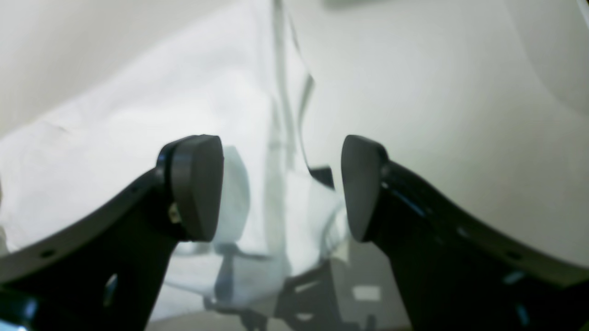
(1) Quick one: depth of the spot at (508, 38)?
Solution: 144 millimeters
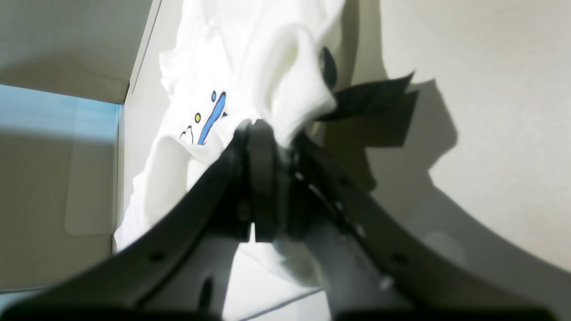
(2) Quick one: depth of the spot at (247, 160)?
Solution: 97 millimeters
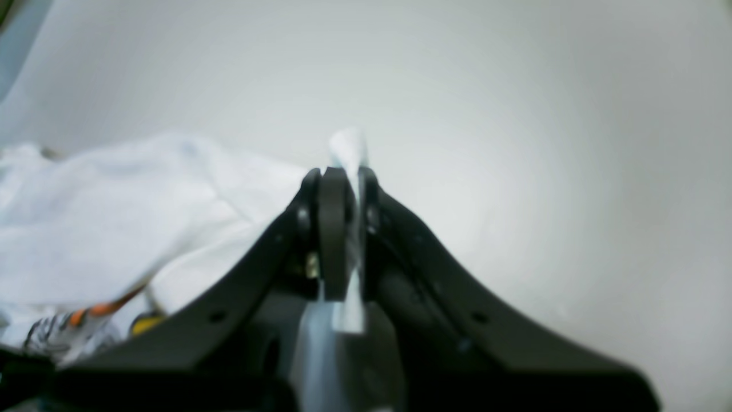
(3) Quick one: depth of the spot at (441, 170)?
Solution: 186 millimeters
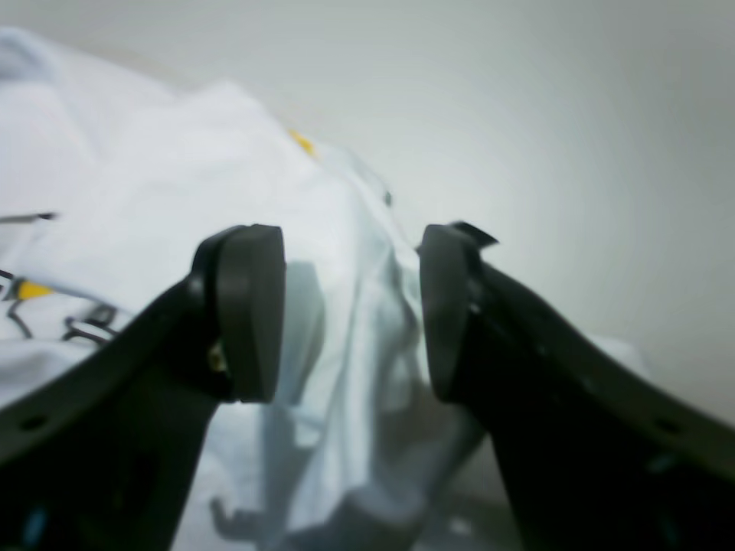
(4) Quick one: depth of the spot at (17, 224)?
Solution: 223 millimeters
